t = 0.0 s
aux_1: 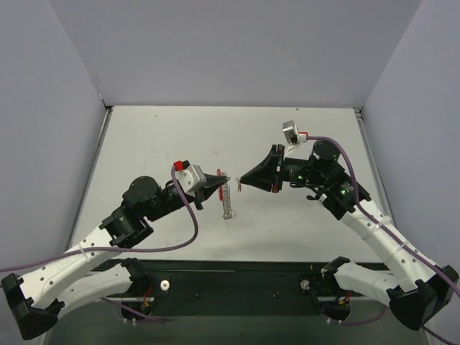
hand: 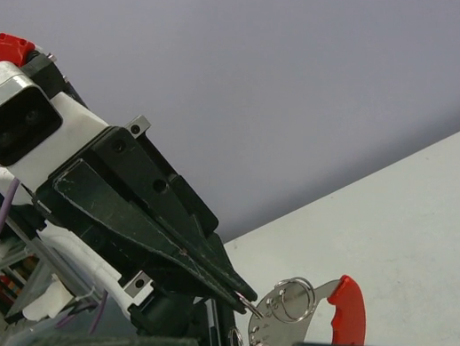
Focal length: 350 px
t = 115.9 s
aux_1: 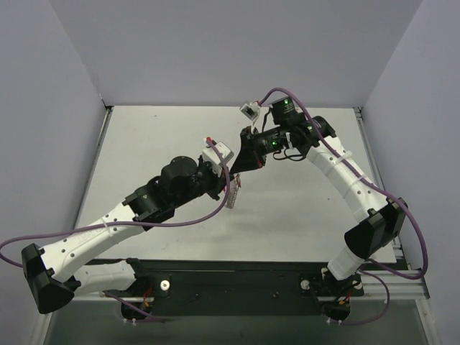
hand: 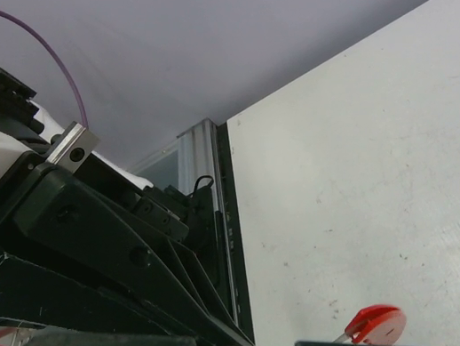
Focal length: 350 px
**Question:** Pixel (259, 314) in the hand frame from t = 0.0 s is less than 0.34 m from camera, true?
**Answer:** yes

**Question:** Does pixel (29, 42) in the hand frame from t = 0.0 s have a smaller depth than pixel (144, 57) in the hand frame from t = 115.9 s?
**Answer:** yes

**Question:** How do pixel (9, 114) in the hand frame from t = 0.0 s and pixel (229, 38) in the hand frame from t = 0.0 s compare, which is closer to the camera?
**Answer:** pixel (9, 114) in the hand frame from t = 0.0 s

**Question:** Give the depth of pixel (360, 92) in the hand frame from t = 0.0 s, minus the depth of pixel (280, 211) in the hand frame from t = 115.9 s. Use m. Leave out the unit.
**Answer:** 0.20

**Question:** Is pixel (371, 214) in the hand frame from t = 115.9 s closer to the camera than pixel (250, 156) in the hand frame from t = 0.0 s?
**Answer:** yes

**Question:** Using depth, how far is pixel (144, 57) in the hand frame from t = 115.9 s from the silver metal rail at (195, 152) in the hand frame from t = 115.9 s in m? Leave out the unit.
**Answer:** 0.21

